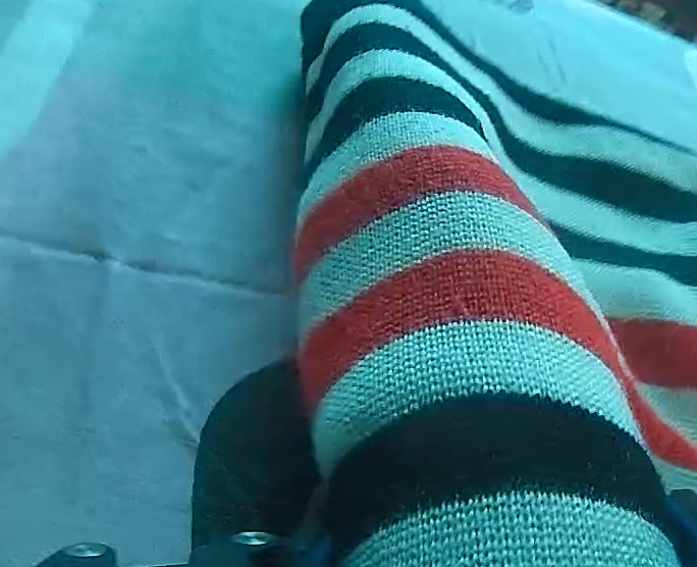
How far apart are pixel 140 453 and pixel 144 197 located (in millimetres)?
81

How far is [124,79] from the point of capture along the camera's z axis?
247mm

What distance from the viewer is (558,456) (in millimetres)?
113

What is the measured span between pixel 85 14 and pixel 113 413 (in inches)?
5.95

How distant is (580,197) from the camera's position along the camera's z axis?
0.25 metres

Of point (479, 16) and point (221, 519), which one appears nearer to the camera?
point (221, 519)

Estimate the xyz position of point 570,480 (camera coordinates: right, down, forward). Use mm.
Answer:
(33, 30, 110)

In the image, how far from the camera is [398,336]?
0.14 meters

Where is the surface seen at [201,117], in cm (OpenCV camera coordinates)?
(-5.1, -5.5, 25.0)

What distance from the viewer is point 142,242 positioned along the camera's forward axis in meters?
0.21

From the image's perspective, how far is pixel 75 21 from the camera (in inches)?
9.88

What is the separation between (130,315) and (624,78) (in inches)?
10.81

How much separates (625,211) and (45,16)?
216mm

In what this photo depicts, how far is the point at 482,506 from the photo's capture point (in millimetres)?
108

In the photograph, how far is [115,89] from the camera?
9.57 inches

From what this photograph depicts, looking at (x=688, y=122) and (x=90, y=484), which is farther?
(x=688, y=122)

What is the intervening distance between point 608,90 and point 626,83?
0.02 m

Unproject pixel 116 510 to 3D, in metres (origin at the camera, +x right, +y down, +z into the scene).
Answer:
(-0.056, 0.051, 0.168)

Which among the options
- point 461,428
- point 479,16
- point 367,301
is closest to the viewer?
point 461,428

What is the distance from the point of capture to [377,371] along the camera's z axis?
133 millimetres

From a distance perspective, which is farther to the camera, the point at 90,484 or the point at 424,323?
the point at 90,484

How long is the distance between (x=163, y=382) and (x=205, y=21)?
0.487ft

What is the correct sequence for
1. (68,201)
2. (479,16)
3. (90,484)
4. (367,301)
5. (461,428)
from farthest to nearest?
(479,16) → (68,201) → (90,484) → (367,301) → (461,428)
